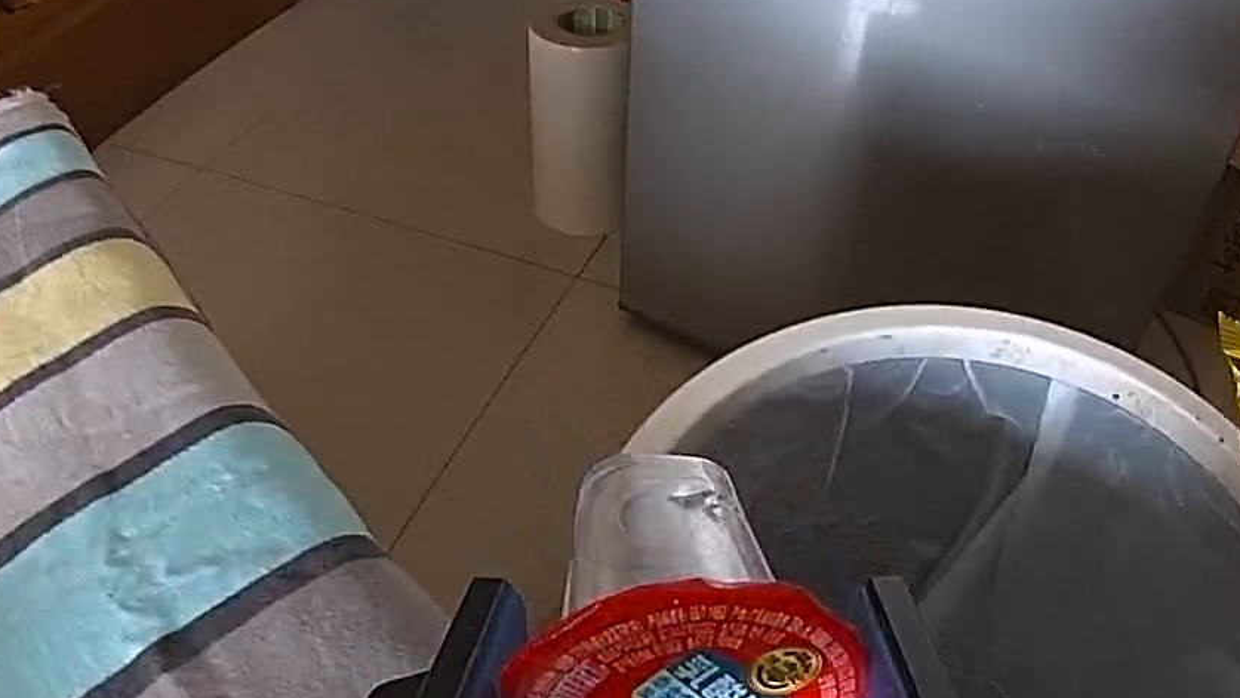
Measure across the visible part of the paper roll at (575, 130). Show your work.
True size ≈ 27.3 cm
Opposite edges: (573, 235), (579, 0)
Apparent size = √((579 - 573)² + (235 - 0)²) = 235 px
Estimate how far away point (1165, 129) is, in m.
0.580
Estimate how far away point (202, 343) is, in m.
0.228
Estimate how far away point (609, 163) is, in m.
0.989
